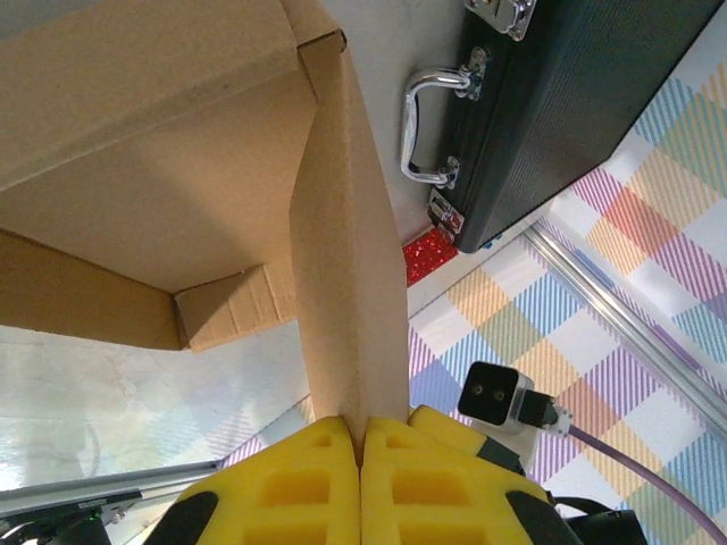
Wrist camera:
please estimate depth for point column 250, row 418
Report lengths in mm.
Depth: 651 mm.
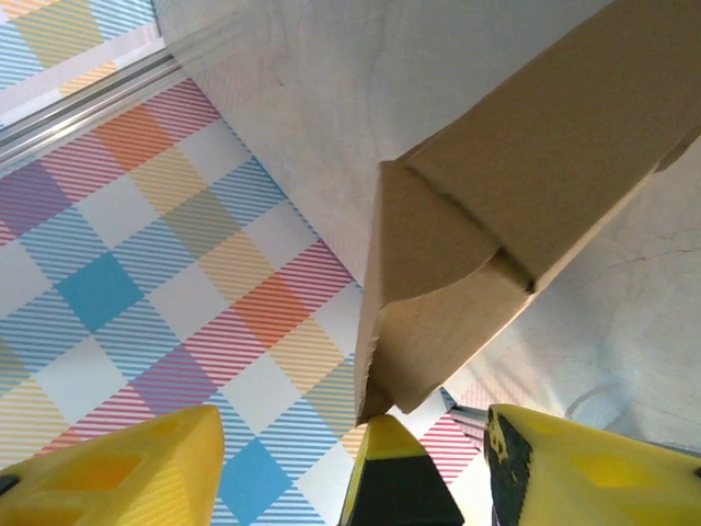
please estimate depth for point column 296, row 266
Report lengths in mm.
Depth: 689 mm.
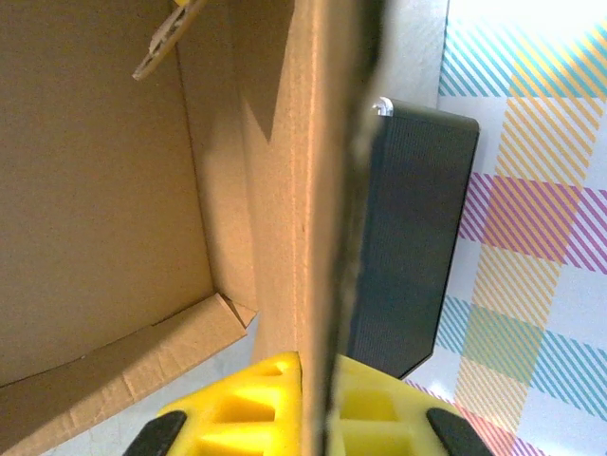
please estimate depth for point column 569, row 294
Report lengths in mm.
Depth: 417 mm.
